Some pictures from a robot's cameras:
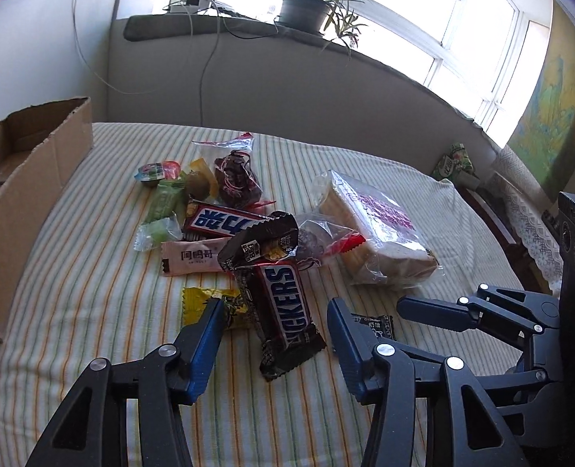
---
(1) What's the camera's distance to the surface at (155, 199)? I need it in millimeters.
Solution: 167
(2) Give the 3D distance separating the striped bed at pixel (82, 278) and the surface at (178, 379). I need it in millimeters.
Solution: 106
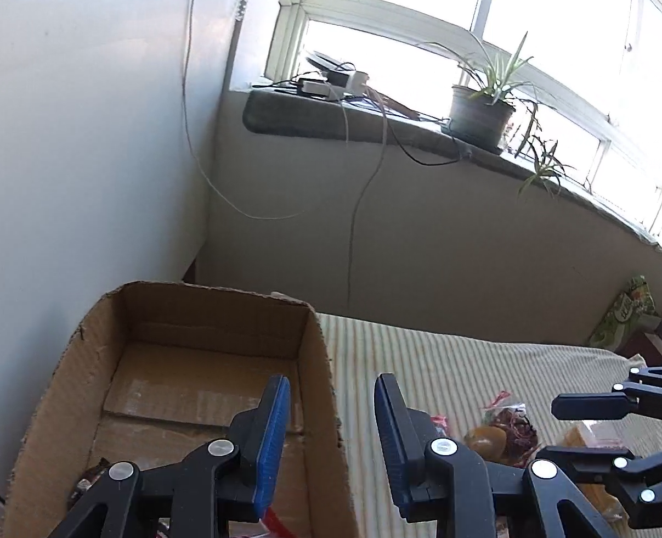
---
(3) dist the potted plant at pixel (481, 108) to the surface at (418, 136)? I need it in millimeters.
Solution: 159
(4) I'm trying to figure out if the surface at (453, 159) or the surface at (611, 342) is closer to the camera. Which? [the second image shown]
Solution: surface at (453, 159)
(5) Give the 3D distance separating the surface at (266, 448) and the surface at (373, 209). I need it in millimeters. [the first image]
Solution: 171
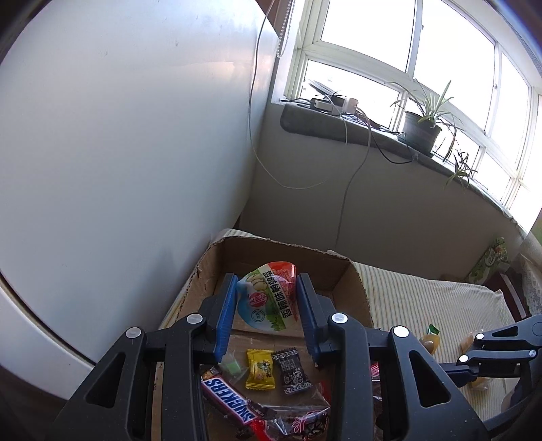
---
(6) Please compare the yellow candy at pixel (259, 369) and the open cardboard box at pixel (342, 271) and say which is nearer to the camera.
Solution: yellow candy
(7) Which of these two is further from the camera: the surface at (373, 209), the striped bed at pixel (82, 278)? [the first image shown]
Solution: surface at (373, 209)
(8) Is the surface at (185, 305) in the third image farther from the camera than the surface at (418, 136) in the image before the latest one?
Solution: no
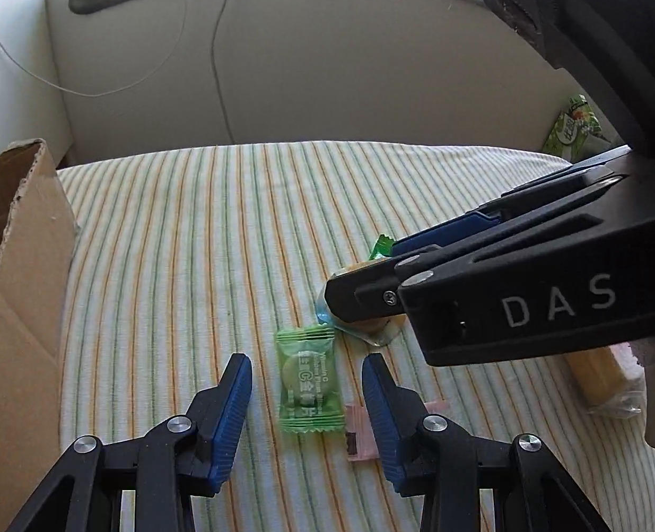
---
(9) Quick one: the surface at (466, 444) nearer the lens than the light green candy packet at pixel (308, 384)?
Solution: yes
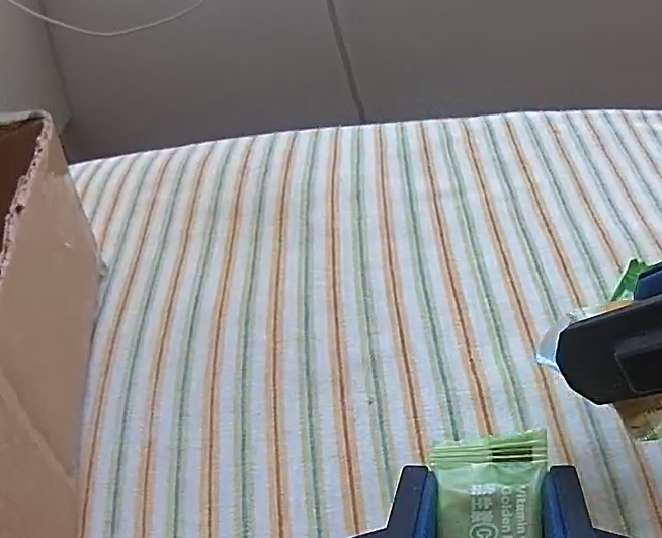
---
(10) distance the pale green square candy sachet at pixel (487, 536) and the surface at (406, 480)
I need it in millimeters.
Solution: 18
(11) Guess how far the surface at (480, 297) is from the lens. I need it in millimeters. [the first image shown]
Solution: 128
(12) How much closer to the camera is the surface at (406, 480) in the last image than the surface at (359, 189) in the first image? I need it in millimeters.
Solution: 90
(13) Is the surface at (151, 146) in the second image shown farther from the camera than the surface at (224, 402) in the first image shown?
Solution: yes
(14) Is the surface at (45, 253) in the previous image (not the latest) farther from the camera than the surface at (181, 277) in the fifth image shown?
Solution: no
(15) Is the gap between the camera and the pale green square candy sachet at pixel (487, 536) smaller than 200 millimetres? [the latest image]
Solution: yes
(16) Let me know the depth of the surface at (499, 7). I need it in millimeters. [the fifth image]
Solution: 541
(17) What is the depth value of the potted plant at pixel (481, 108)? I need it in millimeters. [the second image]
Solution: 565
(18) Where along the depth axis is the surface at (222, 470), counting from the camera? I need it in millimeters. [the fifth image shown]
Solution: 153
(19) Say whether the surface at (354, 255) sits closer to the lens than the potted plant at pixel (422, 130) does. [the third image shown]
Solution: no
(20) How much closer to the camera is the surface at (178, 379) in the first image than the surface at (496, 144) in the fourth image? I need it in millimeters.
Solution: 653
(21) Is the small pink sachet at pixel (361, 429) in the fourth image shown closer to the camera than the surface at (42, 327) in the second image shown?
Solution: yes
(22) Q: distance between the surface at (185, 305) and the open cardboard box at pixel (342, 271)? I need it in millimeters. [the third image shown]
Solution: 181
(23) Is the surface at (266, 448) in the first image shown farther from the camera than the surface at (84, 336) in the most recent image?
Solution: no
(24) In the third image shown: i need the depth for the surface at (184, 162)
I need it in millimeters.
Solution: 202
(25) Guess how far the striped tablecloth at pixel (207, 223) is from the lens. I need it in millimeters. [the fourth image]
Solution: 169
